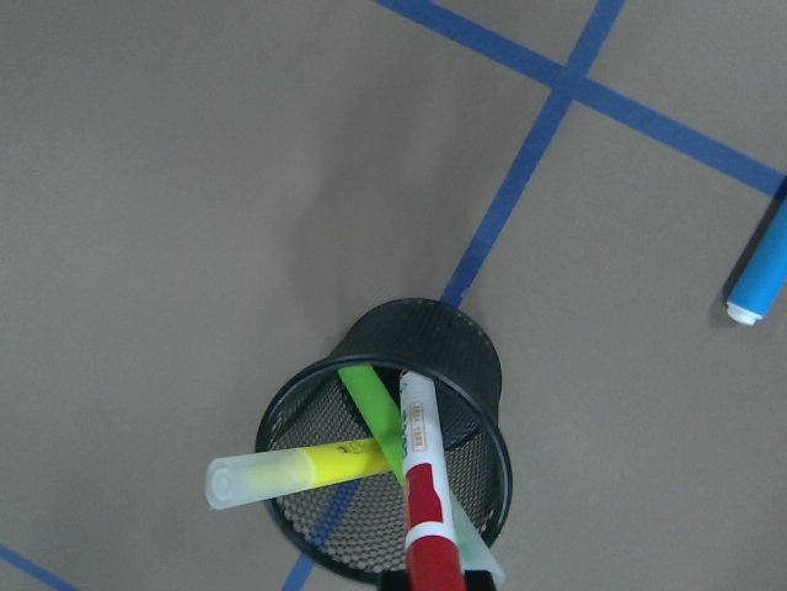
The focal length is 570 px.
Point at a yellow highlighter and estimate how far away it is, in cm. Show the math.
Position in the image: (266, 474)
Opposite edges: (290, 449), (299, 490)
Size in the image = sqrt((299 - 290)^2 + (490 - 449)^2) = 42 px
Actual size ≈ 1.4 cm
Distance = focal length * actual size / size in the image = 570 * 1.4 / 42 = 19.0 cm
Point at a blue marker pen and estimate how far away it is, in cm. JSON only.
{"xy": [760, 282], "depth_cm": 23.6}
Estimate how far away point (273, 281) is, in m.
0.289
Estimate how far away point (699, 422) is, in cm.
26.5
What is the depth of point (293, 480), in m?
0.193
